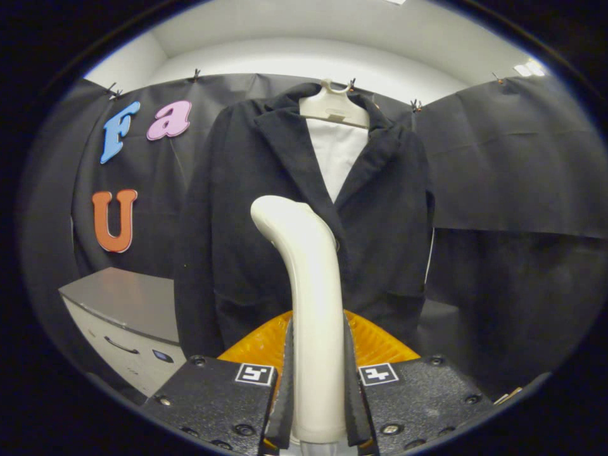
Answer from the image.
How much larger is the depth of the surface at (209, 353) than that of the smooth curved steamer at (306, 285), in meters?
Roughly 0.12 m
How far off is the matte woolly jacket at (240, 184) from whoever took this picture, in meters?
Roughly 0.26 m
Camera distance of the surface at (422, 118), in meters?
Roughly 0.78 m
